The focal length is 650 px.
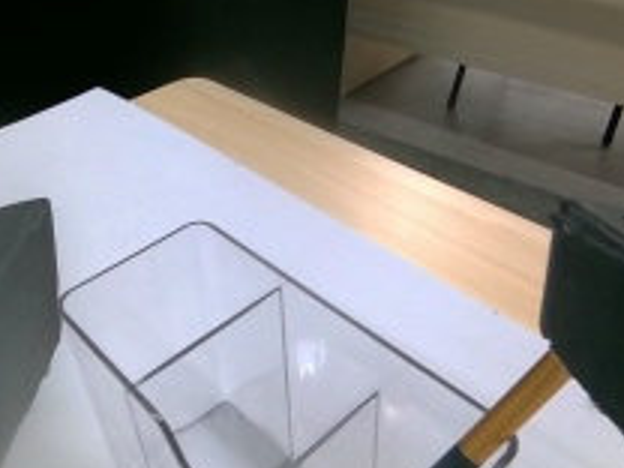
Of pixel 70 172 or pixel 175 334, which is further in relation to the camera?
pixel 70 172

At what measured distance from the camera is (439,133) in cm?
176.9

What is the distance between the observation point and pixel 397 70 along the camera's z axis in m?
2.076

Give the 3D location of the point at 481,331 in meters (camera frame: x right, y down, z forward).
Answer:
(0.079, 0.046, 0.321)

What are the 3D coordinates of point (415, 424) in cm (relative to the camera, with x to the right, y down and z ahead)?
(2.8, 5.3, 19.0)

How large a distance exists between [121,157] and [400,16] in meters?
1.249

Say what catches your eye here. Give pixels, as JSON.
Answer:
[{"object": "clear plastic box", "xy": [256, 406]}]

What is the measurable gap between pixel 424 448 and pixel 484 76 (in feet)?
6.418

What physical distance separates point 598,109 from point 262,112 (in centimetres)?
152.1

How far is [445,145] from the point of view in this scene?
1.724 m

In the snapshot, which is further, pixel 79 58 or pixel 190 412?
pixel 79 58

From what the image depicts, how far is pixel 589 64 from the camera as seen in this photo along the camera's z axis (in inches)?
52.57

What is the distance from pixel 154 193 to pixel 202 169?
39 mm

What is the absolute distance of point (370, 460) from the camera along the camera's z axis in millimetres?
208

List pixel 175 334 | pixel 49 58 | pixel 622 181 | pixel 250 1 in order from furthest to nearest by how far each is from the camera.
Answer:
pixel 622 181, pixel 250 1, pixel 49 58, pixel 175 334

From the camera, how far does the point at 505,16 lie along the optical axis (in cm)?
139.5

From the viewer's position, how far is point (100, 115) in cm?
51.5

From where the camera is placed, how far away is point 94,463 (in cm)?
26.9
